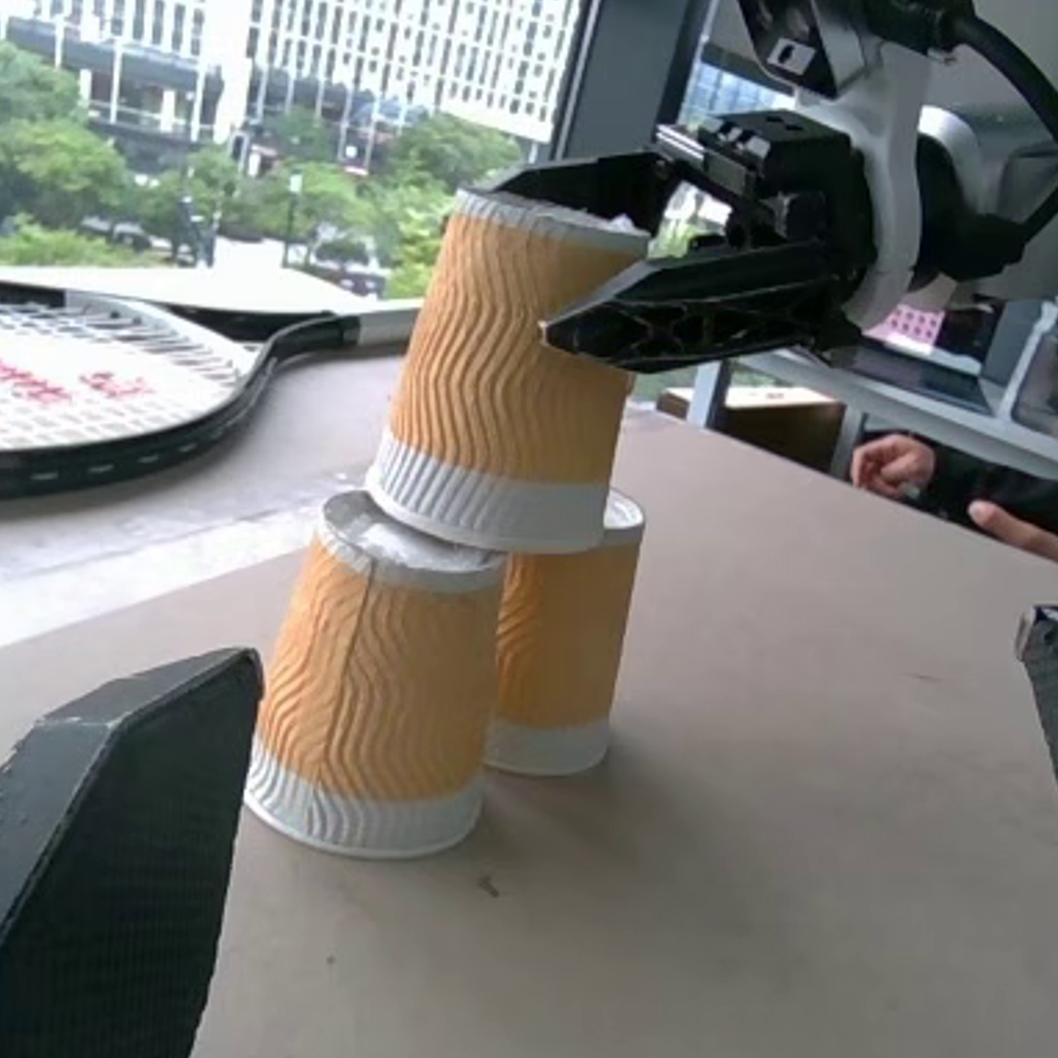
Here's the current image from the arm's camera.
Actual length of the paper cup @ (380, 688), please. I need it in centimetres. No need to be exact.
9 centimetres
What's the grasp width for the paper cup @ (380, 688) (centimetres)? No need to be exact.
6 centimetres
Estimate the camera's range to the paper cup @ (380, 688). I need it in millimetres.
288 millimetres
